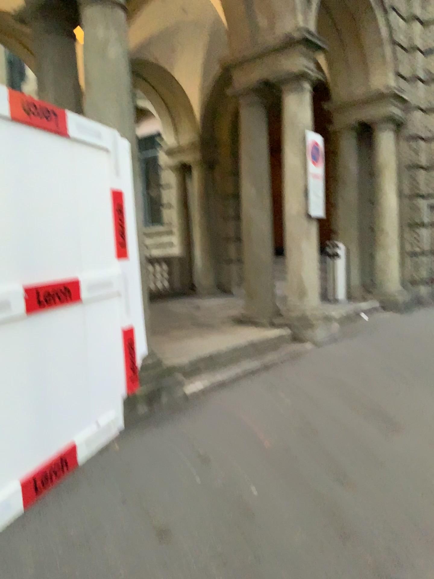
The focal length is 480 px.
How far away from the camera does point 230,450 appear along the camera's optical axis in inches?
124

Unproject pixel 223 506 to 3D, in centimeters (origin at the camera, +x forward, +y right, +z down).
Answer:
(246, 4, 115)

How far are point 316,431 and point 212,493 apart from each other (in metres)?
1.09

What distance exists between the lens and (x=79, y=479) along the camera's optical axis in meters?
2.79

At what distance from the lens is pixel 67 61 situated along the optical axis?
416cm

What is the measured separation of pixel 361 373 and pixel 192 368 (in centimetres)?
170

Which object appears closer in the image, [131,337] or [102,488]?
[102,488]

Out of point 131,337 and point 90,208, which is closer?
point 90,208

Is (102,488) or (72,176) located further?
(72,176)

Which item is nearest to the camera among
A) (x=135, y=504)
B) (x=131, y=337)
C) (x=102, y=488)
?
(x=135, y=504)

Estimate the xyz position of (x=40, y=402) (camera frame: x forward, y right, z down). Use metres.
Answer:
(2.59, -0.94, 0.64)

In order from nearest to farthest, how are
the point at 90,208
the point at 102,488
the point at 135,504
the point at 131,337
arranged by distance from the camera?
the point at 135,504 < the point at 102,488 < the point at 90,208 < the point at 131,337

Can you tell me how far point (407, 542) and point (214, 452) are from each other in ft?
4.29

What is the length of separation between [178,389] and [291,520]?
1877 millimetres

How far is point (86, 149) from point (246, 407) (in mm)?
2345

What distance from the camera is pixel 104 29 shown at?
386 centimetres

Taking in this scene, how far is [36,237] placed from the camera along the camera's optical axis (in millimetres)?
2564

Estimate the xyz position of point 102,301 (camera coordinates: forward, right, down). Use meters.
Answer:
(3.19, -0.76, 0.12)

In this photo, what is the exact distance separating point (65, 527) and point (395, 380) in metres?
3.32

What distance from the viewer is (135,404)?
12.0ft

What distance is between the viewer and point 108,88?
12.4ft

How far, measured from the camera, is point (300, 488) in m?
2.62

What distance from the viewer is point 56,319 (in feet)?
8.91
